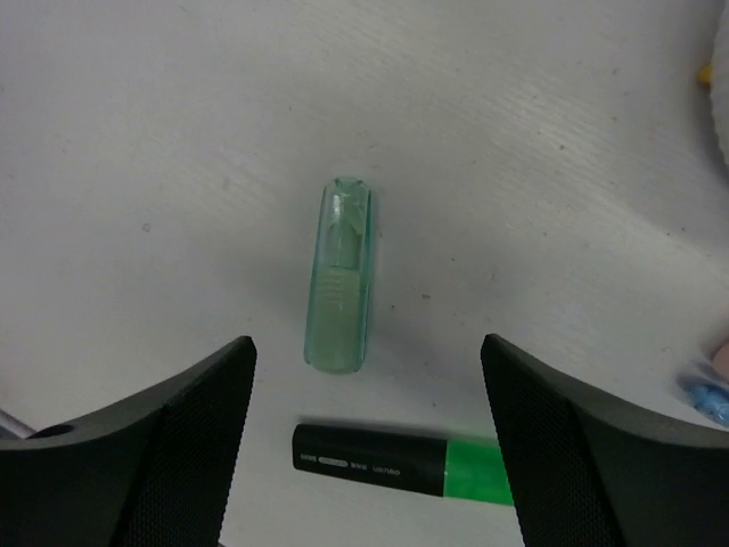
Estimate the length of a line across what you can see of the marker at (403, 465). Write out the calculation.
Physical size ≈ 2.5 cm
Edges: (400, 489), (407, 435)
Apparent size = sqrt((407 - 400)^2 + (489 - 435)^2) = 54 px
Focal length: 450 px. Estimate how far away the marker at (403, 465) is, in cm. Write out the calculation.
Depth = focal length * physical size / apparent size = 450 * 2.5 / 54 = 20.8 cm
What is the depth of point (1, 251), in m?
0.223
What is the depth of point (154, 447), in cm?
7.9
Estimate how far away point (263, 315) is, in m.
0.208
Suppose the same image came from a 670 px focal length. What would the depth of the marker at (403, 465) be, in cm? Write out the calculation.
Depth = focal length * physical size / apparent size = 670 * 2.5 / 54 = 31.0 cm
